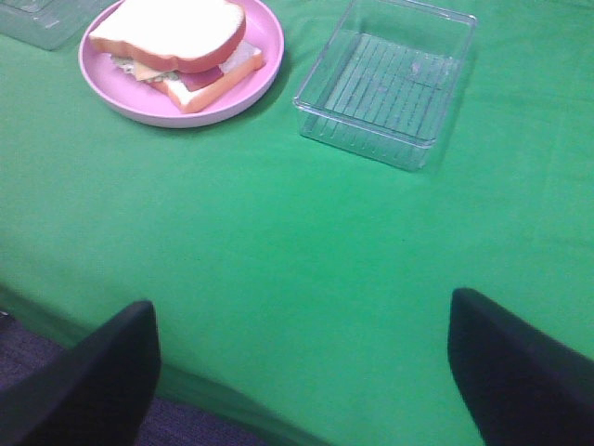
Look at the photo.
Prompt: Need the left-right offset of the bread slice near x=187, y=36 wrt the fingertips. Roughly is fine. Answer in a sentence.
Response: The lateral move that lines the hand up with the bread slice near x=187, y=36 is 10cm to the left.

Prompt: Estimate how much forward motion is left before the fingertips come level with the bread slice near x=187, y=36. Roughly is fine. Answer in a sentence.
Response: Along the gripper's pointing direction, the bread slice near x=187, y=36 lies ahead of the fingertips by 38cm.

